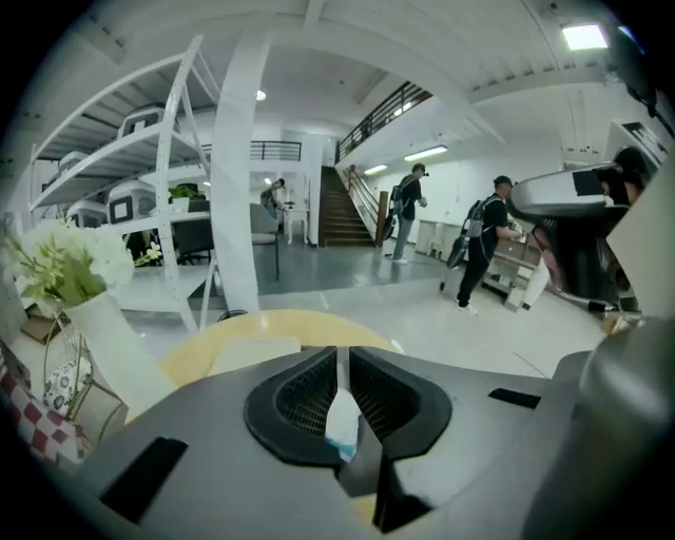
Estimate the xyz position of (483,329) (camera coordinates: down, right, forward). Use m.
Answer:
(0.673, 1.577, 1.355)

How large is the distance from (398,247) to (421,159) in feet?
8.877

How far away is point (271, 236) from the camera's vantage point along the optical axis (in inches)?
62.17

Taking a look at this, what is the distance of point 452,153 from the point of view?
2485 millimetres

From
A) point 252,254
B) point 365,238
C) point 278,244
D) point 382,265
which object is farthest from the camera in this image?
point 365,238

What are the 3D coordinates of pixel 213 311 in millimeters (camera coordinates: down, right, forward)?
(377, -1126, 1164)

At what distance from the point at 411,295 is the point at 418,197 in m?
1.454

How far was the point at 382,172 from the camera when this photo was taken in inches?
185.54

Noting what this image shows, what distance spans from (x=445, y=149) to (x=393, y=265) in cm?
246.8

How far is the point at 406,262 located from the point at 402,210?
0.838 m

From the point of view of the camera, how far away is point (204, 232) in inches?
43.14

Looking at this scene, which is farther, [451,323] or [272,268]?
[272,268]

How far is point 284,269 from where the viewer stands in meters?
1.932

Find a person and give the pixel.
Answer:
(485, 238)

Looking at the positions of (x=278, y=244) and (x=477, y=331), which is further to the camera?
(x=278, y=244)

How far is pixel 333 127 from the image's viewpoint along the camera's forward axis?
5.136 m

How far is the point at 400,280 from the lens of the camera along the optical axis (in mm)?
1867

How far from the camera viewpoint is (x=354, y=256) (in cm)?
265.8
